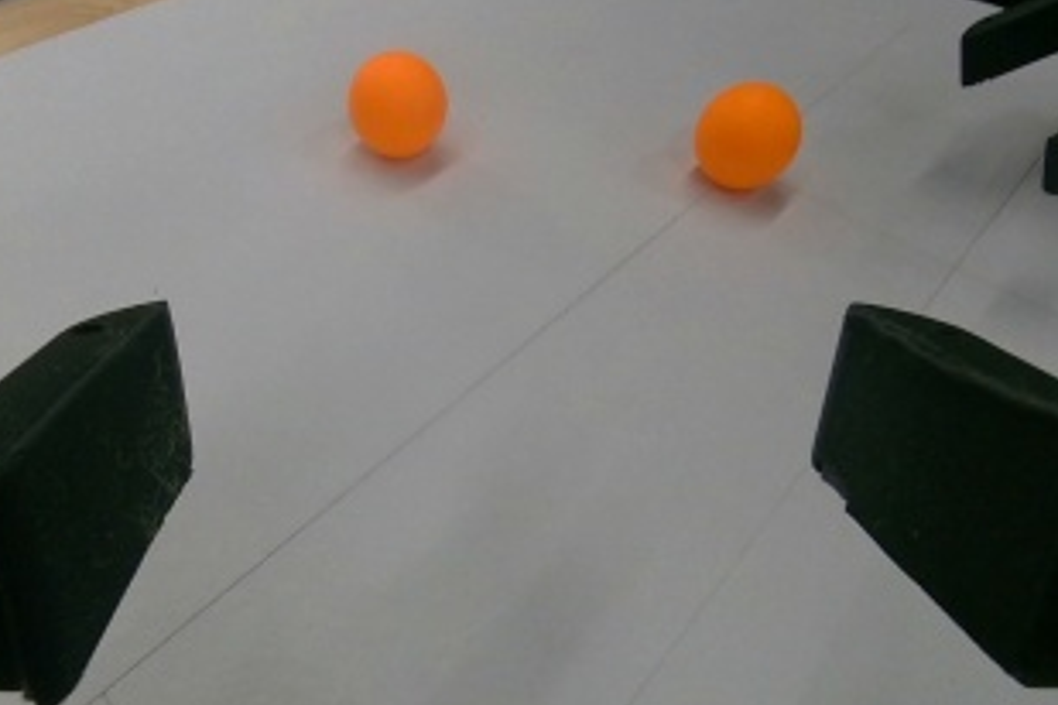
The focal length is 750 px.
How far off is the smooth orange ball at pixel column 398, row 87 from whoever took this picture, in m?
~0.285m.
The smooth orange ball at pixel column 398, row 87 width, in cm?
~3.8cm.
